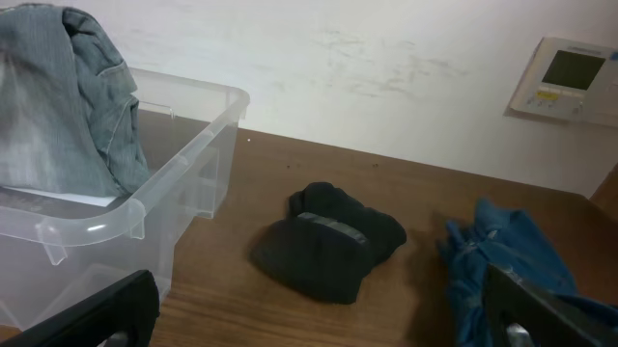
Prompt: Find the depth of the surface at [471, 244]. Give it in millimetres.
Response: 324 millimetres

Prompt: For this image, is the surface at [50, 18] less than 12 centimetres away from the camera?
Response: nope

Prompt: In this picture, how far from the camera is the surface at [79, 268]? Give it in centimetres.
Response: 18.0 centimetres

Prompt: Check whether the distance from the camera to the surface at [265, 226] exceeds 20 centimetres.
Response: yep

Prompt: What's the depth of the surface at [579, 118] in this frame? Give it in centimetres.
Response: 58.6 centimetres

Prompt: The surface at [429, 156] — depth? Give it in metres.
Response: 0.642 metres

